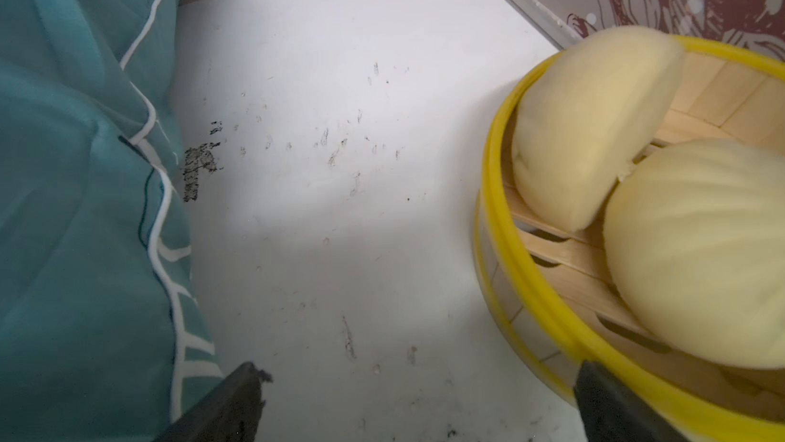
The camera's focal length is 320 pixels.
Prompt: How far should the end effector advance along its axis to be level with the yellow-rimmed bamboo steamer basket at pixel (490, 161) in metres? Return JSON.
Response: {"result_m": 0.065}

Prompt: teleop check: sideways distance from claw to the yellow-rimmed bamboo steamer basket at pixel (490, 161) in metres? Return JSON. Count right as positive.
Response: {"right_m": 0.028}

Prompt: up/down in my cam frame to face the yellow-rimmed bamboo steamer basket at pixel (490, 161)
Return JSON.
Response: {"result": "up"}

